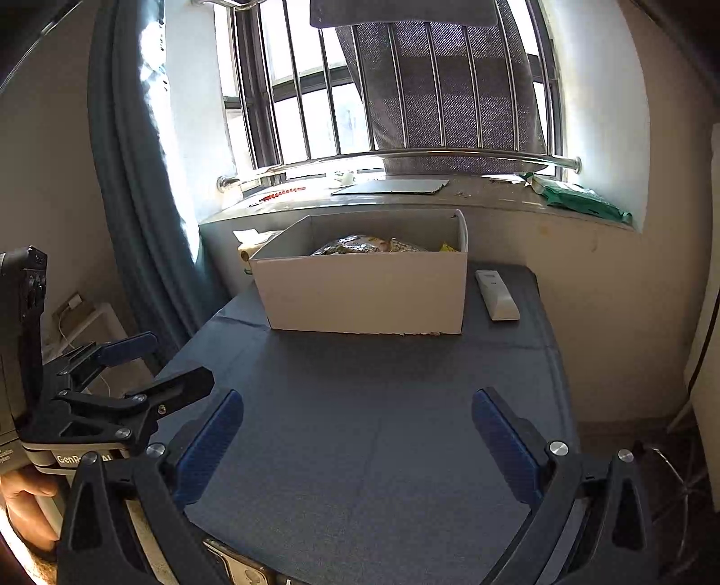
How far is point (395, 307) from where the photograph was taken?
0.352 m

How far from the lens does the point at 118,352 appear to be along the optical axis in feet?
0.532

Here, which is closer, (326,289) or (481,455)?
(481,455)

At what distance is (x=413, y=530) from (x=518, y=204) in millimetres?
579

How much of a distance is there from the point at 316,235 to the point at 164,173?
454mm

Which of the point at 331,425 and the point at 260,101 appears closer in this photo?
the point at 331,425

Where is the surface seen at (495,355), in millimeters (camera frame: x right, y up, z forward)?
(178, -56, 315)

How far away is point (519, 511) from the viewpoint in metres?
0.157

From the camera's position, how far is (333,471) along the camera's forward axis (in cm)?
22.6

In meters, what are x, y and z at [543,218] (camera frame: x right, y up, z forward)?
(0.372, 0.182, 0.431)

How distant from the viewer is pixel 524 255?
484mm

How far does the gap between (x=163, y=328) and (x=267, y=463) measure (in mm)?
753

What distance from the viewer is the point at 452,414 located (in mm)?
260

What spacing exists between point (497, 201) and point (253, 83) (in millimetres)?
1116

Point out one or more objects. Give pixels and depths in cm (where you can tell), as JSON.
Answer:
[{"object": "white remote", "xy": [497, 295], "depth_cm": 37.4}, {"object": "packets", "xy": [374, 245]}, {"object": "dark curtain", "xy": [135, 180], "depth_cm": 49.8}]

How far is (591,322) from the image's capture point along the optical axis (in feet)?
1.597

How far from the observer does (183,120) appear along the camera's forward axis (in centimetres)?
57.5

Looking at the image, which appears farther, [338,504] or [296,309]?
[296,309]
